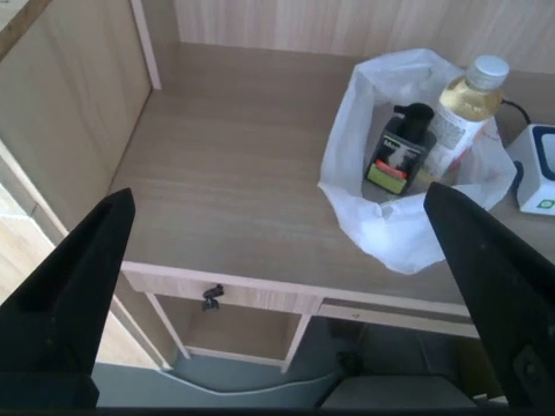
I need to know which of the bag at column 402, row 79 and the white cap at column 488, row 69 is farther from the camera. The bag is the more distant one.
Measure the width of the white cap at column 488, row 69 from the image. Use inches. Just about 1.5 in.
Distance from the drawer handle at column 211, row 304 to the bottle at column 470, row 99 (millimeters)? About 410 mm.
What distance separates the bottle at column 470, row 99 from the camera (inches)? Estimated at 17.6 in.
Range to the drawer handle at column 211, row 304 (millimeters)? Roughly 527 mm from the viewpoint.
